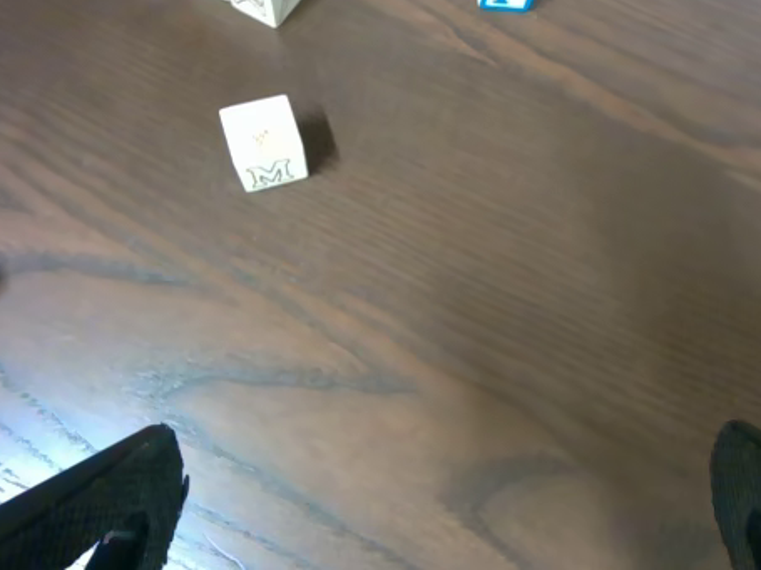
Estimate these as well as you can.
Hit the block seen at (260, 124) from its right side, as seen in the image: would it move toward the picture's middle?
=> no
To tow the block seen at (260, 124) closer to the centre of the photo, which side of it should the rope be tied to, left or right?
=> right
